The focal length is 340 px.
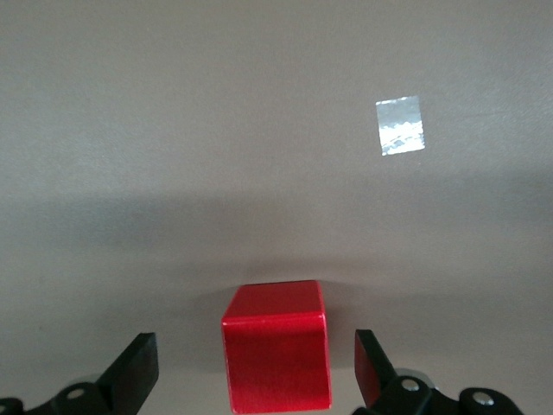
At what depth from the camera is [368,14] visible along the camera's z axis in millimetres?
183

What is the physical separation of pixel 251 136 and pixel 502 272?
167 mm

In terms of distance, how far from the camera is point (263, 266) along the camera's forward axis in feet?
0.661

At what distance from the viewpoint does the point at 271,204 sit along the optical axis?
197 millimetres

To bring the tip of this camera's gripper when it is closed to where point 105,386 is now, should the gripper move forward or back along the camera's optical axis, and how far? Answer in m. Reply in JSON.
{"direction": "back", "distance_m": 0.052}

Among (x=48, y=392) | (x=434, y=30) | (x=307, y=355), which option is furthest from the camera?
(x=48, y=392)

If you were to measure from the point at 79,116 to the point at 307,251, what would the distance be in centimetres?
15.7

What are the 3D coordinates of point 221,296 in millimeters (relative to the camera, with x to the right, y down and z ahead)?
(-35, 52, 205)

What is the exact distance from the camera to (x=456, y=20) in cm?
18.1

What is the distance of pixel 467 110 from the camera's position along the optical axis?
18.6 centimetres

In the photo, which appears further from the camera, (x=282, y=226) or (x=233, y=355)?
(x=282, y=226)

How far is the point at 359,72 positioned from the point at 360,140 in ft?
0.124

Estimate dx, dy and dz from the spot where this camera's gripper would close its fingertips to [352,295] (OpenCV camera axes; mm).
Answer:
(55, -12, 37)

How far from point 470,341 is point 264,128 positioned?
17.7cm

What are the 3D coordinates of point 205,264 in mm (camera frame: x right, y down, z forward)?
(-45, 32, 203)

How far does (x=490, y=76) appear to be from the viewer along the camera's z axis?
18.3 cm

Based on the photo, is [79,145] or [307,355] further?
[79,145]

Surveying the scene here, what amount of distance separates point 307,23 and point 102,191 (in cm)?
15.4

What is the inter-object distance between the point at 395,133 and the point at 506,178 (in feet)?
0.225

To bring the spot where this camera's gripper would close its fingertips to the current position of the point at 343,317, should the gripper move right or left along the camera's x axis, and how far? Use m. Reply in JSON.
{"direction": "right", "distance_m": 0.049}

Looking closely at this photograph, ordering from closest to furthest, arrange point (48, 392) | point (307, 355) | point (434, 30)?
point (307, 355), point (434, 30), point (48, 392)

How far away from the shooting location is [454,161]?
18.9 centimetres

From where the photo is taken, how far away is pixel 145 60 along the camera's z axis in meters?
0.191

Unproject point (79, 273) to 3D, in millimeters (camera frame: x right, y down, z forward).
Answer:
(-124, 39, 207)

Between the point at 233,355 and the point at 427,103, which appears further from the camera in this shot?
the point at 427,103

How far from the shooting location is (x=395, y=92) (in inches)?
7.34

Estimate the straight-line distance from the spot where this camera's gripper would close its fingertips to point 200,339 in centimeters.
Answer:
6.1
